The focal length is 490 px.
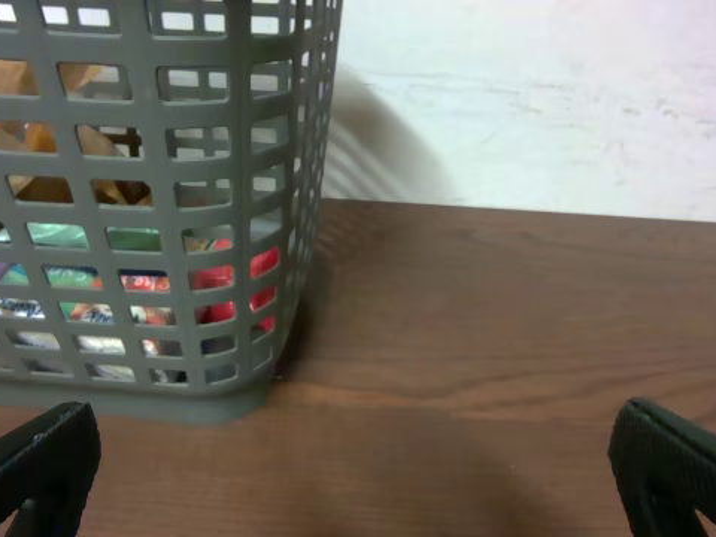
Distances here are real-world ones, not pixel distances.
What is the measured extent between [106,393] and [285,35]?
23.2 cm

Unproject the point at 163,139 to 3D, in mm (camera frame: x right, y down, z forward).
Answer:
(-74, -49, 183)

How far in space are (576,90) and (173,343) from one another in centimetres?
50.7

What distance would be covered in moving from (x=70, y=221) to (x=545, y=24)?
1.648 ft

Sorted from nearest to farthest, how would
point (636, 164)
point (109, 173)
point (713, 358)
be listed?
point (109, 173) < point (713, 358) < point (636, 164)

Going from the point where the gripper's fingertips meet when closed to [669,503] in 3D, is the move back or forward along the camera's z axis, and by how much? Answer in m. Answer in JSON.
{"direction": "back", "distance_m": 0.023}

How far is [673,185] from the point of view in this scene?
593mm

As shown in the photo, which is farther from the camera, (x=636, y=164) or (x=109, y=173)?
(x=636, y=164)

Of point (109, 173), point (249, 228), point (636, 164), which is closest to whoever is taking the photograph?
point (109, 173)

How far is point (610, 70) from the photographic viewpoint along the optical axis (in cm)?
53.0

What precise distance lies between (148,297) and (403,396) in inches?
7.20

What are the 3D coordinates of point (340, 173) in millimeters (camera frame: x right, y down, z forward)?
(-22, -119, 610)

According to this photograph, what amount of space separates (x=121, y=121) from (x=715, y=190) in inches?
26.46

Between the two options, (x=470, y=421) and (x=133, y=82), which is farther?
(x=470, y=421)

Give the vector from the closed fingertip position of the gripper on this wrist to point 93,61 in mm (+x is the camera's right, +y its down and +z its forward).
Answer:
(-92, -107, 73)

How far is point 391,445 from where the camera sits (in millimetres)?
300

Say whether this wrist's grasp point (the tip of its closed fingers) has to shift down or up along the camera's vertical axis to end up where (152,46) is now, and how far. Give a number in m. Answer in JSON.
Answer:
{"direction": "up", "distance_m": 0.110}

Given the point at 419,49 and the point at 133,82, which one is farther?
the point at 419,49

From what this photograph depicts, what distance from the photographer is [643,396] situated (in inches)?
13.54

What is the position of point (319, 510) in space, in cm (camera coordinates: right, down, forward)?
(-2.0, 13.1, 26.0)

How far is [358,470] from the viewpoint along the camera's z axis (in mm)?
283

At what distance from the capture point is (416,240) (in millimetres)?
536

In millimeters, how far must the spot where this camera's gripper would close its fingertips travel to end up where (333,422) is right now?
228

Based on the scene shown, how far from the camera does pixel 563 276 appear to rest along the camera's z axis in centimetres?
48.2

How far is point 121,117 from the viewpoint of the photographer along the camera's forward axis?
0.588ft

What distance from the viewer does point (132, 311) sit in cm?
24.1

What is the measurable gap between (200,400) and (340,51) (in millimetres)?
408
